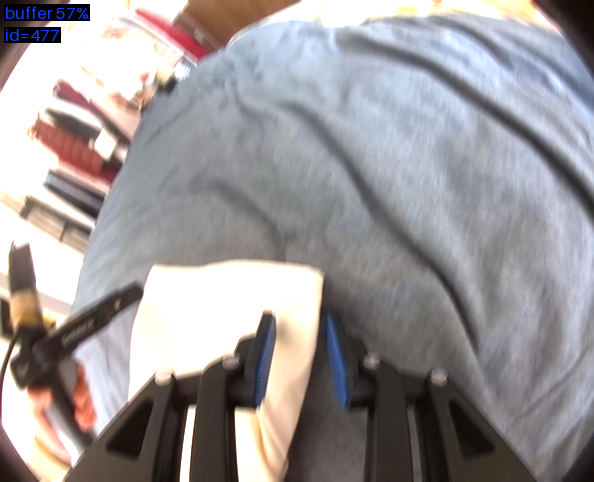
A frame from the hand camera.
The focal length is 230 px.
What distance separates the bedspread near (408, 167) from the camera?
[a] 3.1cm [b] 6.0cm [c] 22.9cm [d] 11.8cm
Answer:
d
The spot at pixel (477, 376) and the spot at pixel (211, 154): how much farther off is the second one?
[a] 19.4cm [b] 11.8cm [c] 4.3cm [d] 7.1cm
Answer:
a
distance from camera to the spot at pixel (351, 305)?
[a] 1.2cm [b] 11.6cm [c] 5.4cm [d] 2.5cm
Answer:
b
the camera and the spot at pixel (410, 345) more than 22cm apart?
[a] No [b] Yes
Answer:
a
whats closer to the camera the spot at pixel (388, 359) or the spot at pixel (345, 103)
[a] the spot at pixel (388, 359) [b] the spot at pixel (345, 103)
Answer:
a
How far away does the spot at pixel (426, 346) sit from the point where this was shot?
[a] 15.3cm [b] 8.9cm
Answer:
b
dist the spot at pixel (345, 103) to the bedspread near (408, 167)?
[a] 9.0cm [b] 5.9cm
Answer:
a
